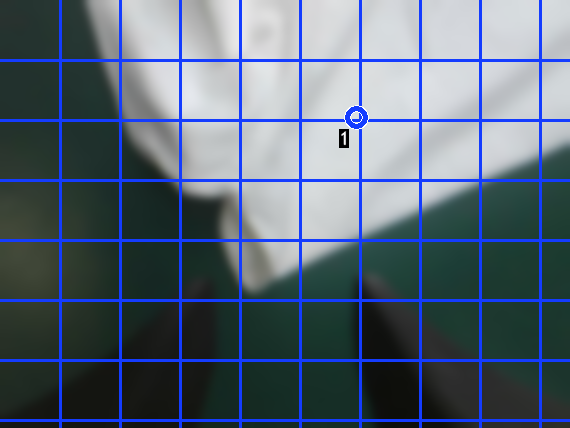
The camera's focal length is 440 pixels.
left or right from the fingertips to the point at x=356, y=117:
right
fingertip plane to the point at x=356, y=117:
122 mm
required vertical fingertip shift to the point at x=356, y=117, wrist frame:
up: 28 mm
